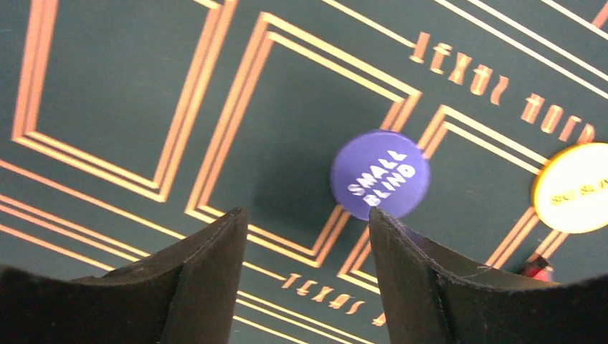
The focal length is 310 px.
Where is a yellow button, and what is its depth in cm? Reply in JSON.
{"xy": [571, 185], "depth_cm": 15.4}
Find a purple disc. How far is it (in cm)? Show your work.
Pixel: (381, 171)
Endpoints: (331, 179), (428, 169)
Size in pixels = √((428 − 331)² + (179 − 169)²) = 98 px
Real size ≈ 4.8 cm
Depth = focal length × real size / size in pixels = 310 × 4.8 / 98 = 15.2 cm
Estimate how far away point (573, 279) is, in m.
0.176
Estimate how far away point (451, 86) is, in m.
0.142
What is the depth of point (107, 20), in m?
0.136
